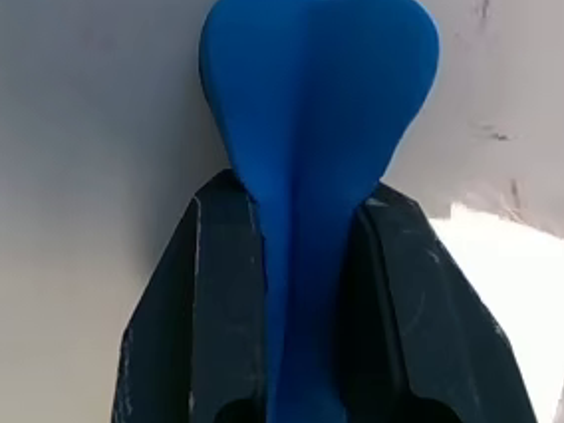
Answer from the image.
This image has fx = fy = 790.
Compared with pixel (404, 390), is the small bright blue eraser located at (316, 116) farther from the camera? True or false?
true
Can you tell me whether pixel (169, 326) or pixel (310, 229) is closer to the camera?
pixel (169, 326)
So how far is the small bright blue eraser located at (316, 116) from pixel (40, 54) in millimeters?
~59 mm
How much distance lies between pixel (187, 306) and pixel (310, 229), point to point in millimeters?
~28 mm
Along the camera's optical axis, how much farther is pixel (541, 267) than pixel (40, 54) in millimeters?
~25 mm
